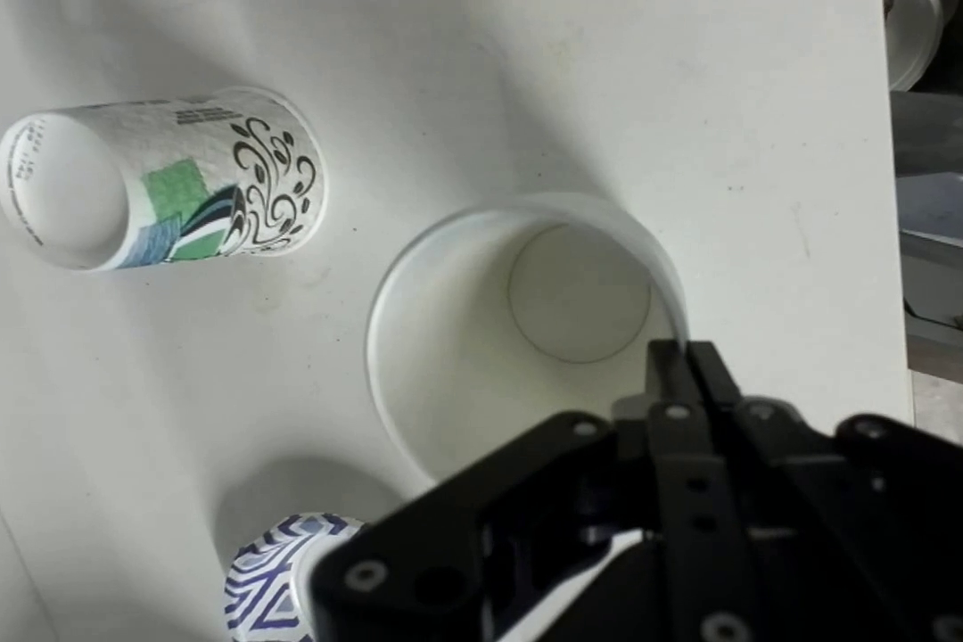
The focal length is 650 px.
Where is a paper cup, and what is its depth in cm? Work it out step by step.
Pixel: (152, 181)
Edge pixels: (153, 100), (167, 261)
Apparent span = sqrt((167 - 153)^2 + (261 - 100)^2) = 162 px
Actual span ≈ 6.7 cm
Distance = focal length * actual span / apparent span = 650 * 6.7 / 162 = 26.9 cm
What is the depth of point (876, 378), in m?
0.32
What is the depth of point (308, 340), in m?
0.38
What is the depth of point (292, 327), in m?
0.38
